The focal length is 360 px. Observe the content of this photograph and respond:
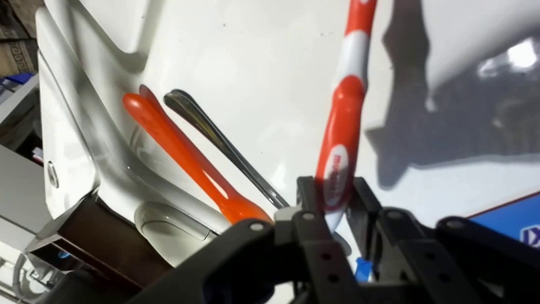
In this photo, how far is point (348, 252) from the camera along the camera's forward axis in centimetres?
28.7

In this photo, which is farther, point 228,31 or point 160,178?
point 160,178

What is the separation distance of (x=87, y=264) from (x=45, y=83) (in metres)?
0.227

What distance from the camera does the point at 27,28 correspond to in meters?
1.837

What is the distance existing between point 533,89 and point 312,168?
0.119 m

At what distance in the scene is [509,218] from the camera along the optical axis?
0.179m

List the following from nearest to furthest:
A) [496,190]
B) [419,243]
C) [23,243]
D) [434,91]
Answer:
[419,243]
[434,91]
[496,190]
[23,243]

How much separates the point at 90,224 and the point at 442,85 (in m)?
0.406

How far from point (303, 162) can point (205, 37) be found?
92 millimetres

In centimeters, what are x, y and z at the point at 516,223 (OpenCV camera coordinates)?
(12.0, 3.5, 17.7)

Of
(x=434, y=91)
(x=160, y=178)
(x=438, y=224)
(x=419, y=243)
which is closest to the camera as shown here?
(x=419, y=243)

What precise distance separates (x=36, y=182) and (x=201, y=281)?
184.9 centimetres

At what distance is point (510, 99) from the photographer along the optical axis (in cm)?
14.0

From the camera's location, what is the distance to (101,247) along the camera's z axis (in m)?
0.419

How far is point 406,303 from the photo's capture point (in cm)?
8.9

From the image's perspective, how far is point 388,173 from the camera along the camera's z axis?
19.9 centimetres

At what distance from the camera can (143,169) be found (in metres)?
0.319

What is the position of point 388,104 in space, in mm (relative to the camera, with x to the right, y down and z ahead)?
(53, -21, 164)

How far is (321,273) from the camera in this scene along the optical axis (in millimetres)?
90

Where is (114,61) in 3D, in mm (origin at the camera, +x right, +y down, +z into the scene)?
(-109, -64, 255)

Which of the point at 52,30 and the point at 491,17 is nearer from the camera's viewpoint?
the point at 491,17

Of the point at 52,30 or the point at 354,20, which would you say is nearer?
the point at 354,20

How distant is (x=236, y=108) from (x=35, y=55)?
2129 mm
